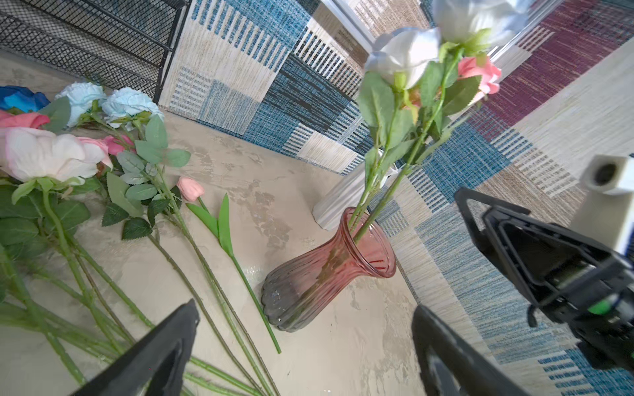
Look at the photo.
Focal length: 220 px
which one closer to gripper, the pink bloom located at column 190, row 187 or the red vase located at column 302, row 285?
the red vase
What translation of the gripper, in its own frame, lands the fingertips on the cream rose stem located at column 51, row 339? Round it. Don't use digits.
twenty-four centimetres to the left, twelve centimetres down, seven centimetres forward
